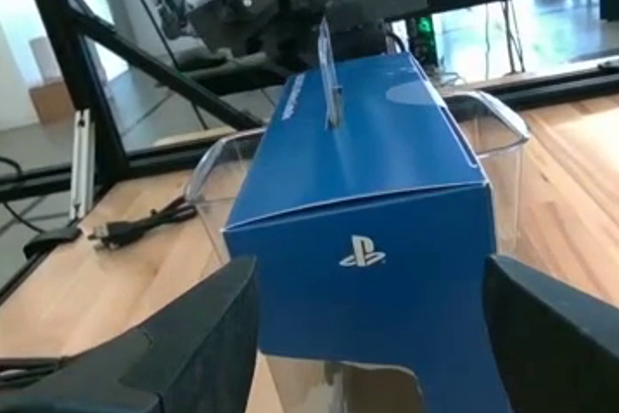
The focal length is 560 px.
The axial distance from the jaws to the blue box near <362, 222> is 1 in.
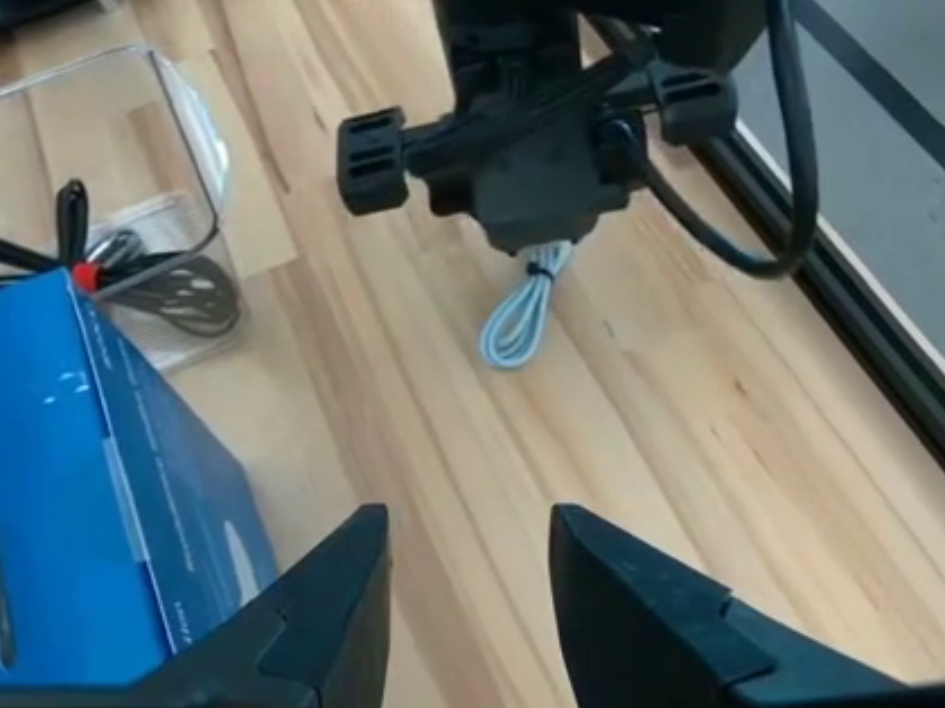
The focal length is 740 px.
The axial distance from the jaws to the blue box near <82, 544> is 3 in.
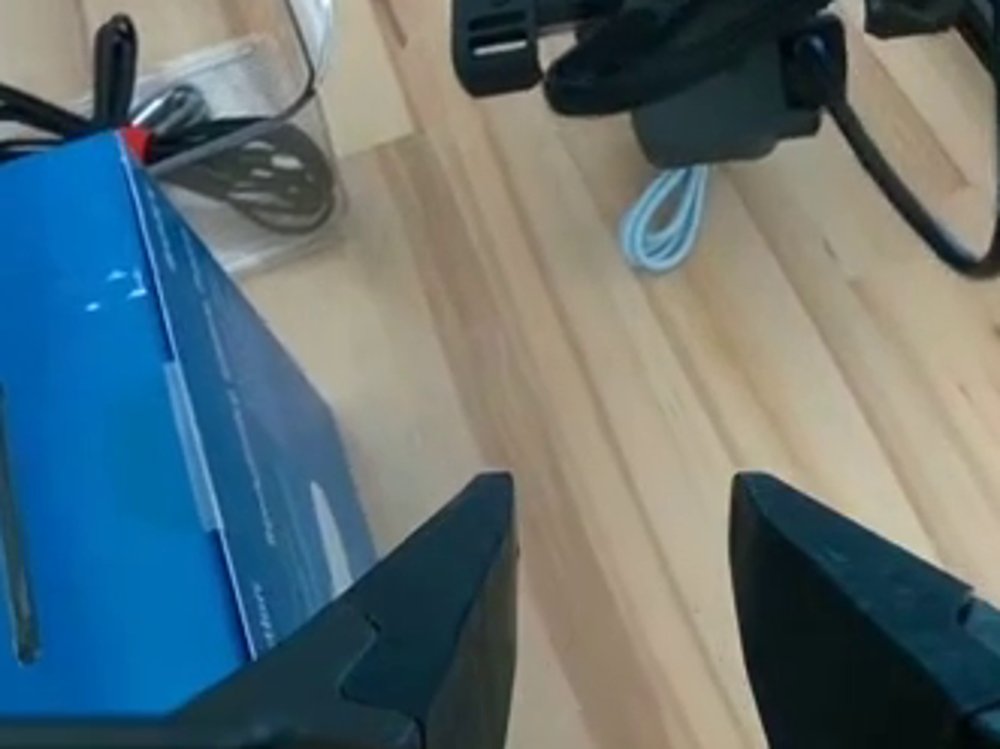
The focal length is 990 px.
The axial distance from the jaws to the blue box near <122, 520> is 3 in.
